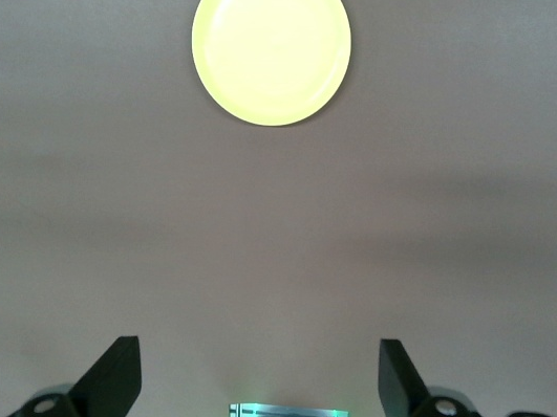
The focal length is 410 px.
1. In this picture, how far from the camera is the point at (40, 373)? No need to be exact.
66 centimetres
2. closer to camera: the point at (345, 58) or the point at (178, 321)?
the point at (345, 58)
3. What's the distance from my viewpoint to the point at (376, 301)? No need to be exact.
58 centimetres
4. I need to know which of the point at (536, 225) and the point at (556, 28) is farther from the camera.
the point at (536, 225)
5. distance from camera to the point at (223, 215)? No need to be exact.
56 centimetres
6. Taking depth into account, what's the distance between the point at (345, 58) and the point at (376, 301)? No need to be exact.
33 centimetres
